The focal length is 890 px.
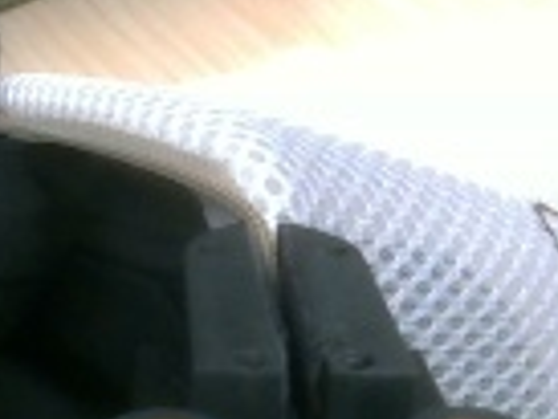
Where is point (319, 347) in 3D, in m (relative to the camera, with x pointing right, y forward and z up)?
(0.003, 0.080, -0.012)

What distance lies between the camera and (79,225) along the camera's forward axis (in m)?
0.14

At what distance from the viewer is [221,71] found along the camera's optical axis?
35.9 cm

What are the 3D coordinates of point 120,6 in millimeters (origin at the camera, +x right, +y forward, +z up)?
(-67, 367, 85)

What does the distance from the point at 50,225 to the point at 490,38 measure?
0.32 m

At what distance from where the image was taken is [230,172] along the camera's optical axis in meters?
0.12

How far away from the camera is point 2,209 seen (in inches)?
5.16

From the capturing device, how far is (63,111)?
0.445 ft

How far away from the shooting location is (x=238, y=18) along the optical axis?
382 millimetres

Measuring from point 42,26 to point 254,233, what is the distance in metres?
0.27

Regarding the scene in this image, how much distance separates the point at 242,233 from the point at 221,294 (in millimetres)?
21

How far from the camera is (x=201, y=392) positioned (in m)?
0.07

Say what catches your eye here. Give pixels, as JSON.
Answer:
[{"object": "white mesh bag", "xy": [543, 254]}]

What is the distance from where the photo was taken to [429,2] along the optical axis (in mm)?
427
